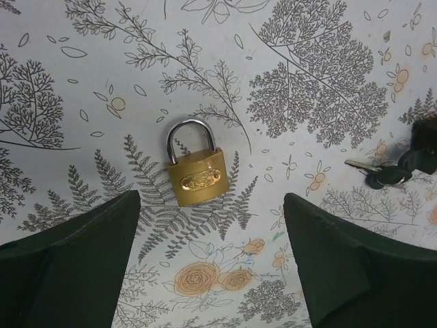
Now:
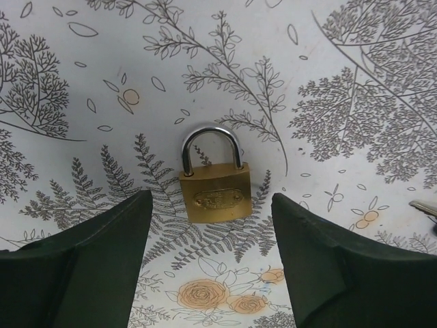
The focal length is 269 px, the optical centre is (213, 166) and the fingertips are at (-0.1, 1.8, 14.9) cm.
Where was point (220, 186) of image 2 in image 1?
[202, 169]
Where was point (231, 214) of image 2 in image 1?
[213, 192]
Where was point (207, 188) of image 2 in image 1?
[191, 172]
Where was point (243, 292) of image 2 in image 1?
[231, 269]
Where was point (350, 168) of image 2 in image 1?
[297, 140]
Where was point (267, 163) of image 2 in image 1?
[234, 145]
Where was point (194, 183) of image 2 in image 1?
[180, 169]
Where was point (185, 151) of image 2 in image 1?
[169, 144]
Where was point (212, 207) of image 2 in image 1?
[197, 188]
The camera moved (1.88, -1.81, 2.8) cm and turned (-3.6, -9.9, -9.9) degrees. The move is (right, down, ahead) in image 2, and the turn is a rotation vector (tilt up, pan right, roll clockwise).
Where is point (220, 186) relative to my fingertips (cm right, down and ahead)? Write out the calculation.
In image 1: (202, 169)
Lens distortion: small
Without the rotation = (202, 169) rotated by (3.6, 9.9, 9.9) degrees = (250, 154)
Parallax in y = 154 - 186 = -32 px
Pixels from centre = 154 - 166 = -12 px
Depth = (focal length * move down - pixels from centre * move ahead) / parallax = (269 * (-1.81) - (-12) * 2.8) / (-32) = (-486.89 - (-33.6)) / (-32) = -453.29 / (-32) = 14.2 cm
Right of the camera = (x - centre x) * depth / focal length = (220 - 213) * 14.2 / 269 = 0.4 cm
Down from the camera = (y - centre y) * depth / focal length = (186 - 166) * 14.2 / 269 = 1.1 cm
Offset = (right, down, depth) - fingertips = (0.4, 1.1, 14.2) - (-0.1, 1.8, 14.9) = (0.5, -0.7, -0.7) cm
Is that point where the fingertips would close? maybe
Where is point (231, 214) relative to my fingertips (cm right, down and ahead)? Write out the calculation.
In image 1: (213, 192)
Lens distortion: small
Without the rotation = (213, 192) rotated by (3.6, 9.9, 9.9) degrees = (257, 179)
Parallax in y = 179 - 214 = -35 px
Pixels from centre = 179 - 166 = 13 px
Depth = (focal length * move down - pixels from centre * move ahead) / parallax = (269 * (-1.81) - 13 * 2.8) / (-35) = (-486.89 - 36.4) / (-35) = -523.29 / (-35) = 15.0 cm
Right of the camera = (x - centre x) * depth / focal length = (231 - 213) * 15.0 / 269 = 1.0 cm
Down from the camera = (y - centre y) * depth / focal length = (214 - 166) * 15.0 / 269 = 2.7 cm
Offset = (right, down, depth) - fingertips = (1.0, 2.7, 15.0) - (-0.1, 1.8, 14.9) = (1.1, 0.9, 0.1) cm
Is that point where the fingertips would close? yes
